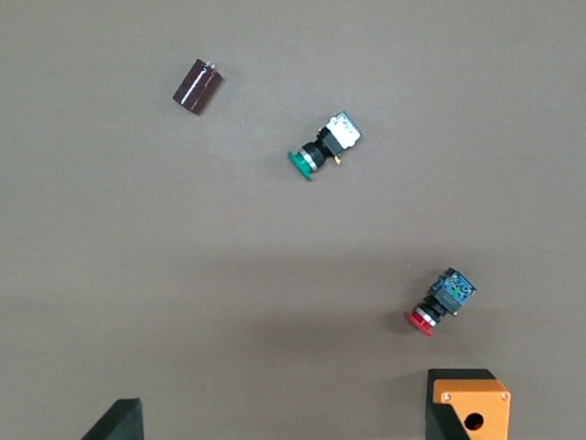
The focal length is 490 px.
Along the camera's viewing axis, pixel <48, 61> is 55.1 cm out.
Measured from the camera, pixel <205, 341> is 57.8 cm away.
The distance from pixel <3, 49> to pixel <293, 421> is 53.9 cm.
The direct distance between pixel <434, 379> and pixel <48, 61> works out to 56.8 cm.
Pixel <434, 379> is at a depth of 55.8 cm.
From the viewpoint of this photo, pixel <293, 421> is 58.4 cm away.
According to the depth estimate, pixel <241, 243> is 56.3 cm from the camera.
